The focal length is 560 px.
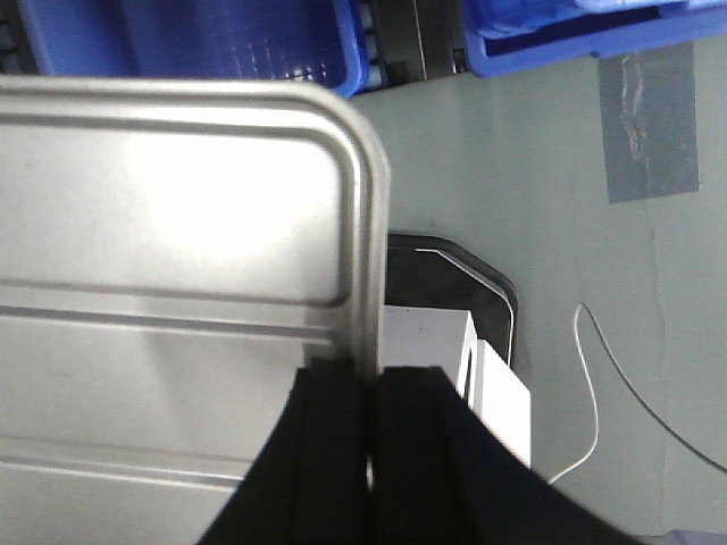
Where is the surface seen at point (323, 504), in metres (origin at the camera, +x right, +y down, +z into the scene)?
(-0.005, 0.034, 0.076)

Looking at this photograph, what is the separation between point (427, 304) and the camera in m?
1.174

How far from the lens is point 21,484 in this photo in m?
0.156

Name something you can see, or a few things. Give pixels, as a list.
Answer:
- white cable (591, 391)

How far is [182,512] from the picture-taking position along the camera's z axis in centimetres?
15.2

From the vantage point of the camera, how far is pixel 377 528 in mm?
75

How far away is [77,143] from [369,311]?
67 millimetres

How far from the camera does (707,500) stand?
1224 millimetres

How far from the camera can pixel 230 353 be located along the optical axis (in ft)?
0.395

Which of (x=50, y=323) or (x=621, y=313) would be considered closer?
(x=50, y=323)

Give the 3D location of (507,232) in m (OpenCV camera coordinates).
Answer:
(0.239, -0.037, 0.935)

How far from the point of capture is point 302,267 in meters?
0.113

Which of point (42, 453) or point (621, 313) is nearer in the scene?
point (42, 453)

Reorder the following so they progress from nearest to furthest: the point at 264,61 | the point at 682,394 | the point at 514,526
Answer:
1. the point at 514,526
2. the point at 264,61
3. the point at 682,394

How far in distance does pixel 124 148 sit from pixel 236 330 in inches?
1.66

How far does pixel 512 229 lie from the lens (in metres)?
0.932

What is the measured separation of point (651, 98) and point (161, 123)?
96.6 centimetres
